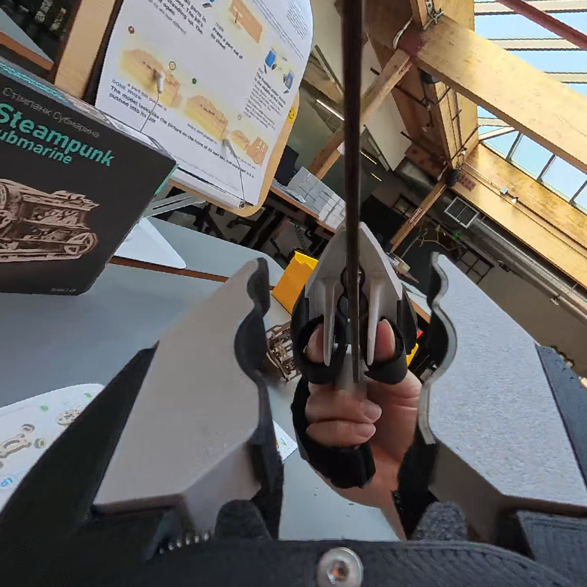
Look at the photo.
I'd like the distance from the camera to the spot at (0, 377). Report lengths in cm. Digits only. 31.3
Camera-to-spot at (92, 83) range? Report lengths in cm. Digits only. 41.5
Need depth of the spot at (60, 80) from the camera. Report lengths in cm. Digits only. 40.1
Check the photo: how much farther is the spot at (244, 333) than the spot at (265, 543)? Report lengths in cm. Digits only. 4.6
